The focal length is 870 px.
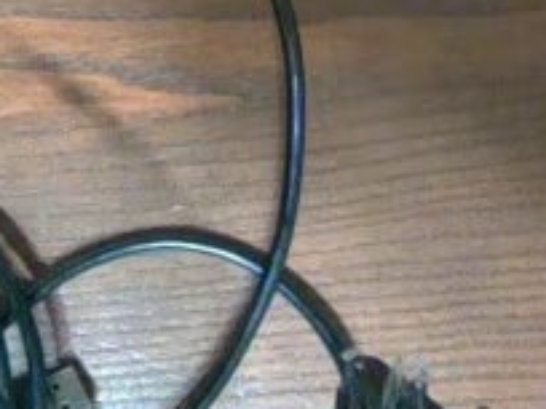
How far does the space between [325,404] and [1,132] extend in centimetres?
11.2

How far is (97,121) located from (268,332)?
72 mm

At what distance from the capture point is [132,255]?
0.764 ft

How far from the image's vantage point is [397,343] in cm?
23.8

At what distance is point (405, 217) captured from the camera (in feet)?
0.786

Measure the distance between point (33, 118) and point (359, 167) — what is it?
8.8 centimetres

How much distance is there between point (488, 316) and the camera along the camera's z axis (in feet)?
0.789

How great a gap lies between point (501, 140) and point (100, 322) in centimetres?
11.5

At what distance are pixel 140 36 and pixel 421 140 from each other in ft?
0.260

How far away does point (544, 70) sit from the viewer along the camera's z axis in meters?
0.245

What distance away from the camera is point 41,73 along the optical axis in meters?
0.232

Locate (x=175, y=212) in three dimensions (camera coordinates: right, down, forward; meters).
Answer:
(-0.027, 0.002, 0.234)

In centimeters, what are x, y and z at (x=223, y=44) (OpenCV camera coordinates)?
(-1.4, -4.4, 23.7)

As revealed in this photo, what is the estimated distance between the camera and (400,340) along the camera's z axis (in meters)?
0.238

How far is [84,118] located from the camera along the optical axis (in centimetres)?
23.3

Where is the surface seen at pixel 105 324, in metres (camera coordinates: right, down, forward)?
(-0.045, 0.032, 0.231)

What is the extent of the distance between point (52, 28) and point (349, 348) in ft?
0.383

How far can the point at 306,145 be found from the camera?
0.782 feet
